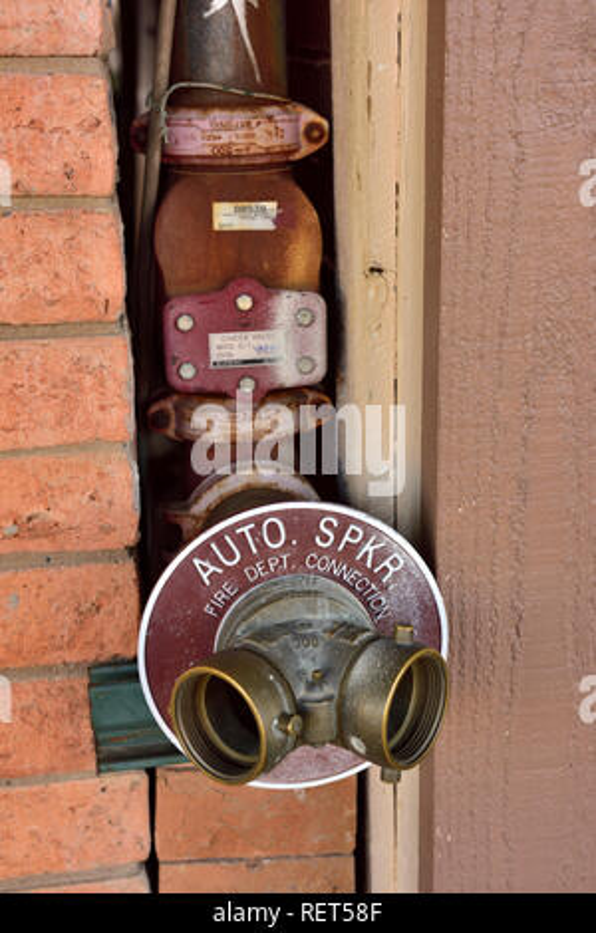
how big is the brass hose inlet at (308,705) lengthwise Answer: approx. 0.21 m
Guess the length of the white label tag at (247,348). Answer: approx. 0.06 m
Measure the width of the red circular plate from the image. Answer: approx. 0.24 m
Compare the brass hose inlet at (308,705) with the white label tag at (247,348): which one is closer to the camera? Answer: the brass hose inlet
